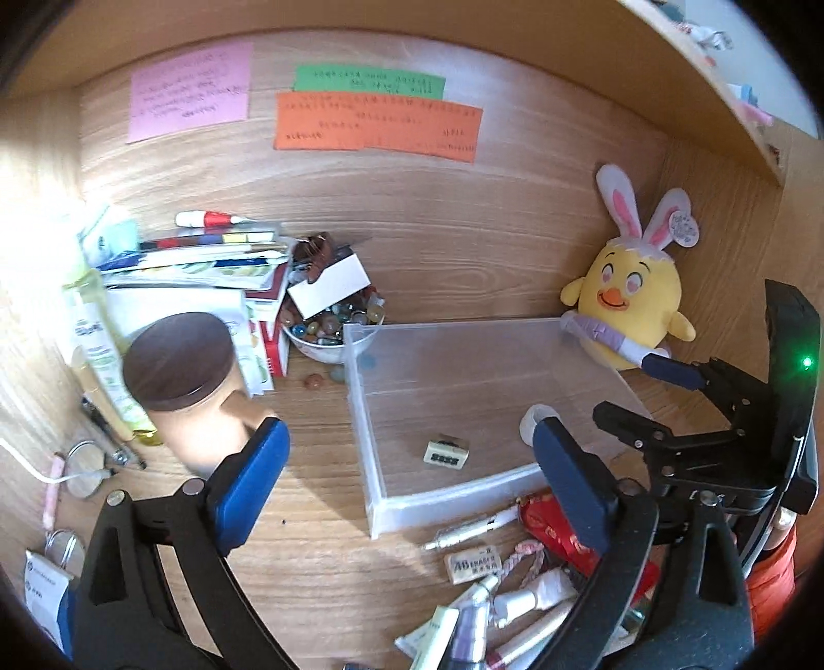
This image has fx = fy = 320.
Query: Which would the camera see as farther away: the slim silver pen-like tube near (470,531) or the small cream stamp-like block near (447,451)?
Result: The small cream stamp-like block
